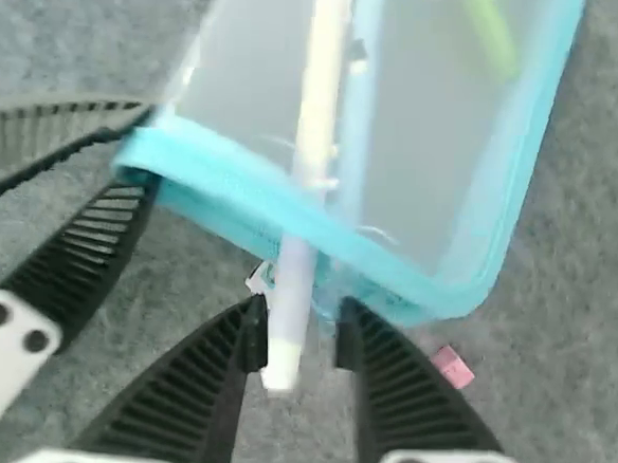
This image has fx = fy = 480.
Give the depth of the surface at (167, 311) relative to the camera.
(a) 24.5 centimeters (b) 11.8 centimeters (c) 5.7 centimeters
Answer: (a) 24.5 centimeters
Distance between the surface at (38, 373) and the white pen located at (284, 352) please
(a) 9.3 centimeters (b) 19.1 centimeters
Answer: (b) 19.1 centimeters
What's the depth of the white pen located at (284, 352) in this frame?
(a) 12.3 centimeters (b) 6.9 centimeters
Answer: (a) 12.3 centimeters
